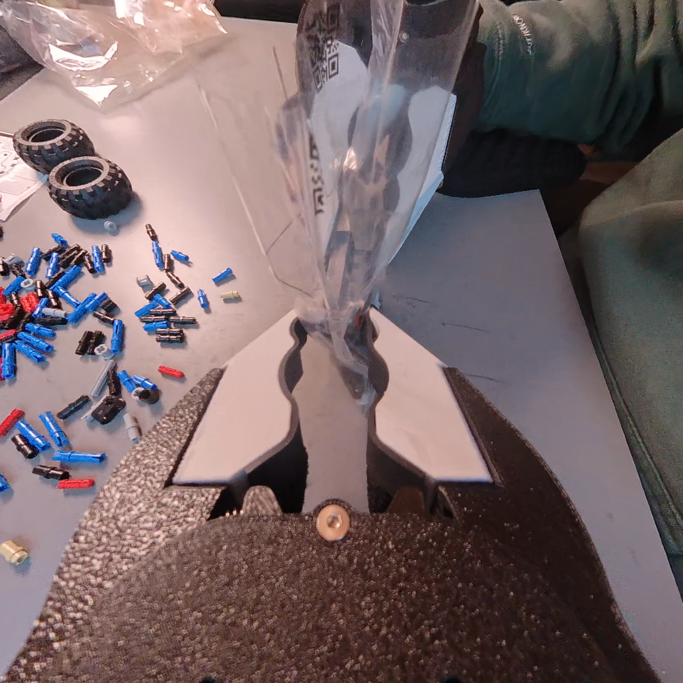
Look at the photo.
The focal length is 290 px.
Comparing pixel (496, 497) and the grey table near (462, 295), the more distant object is the grey table near (462, 295).
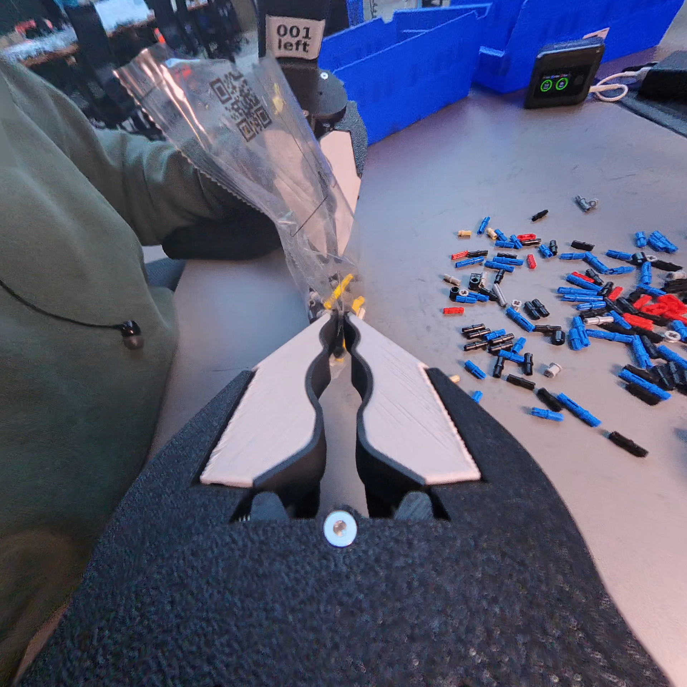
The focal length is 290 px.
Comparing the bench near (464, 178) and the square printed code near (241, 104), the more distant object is the bench.
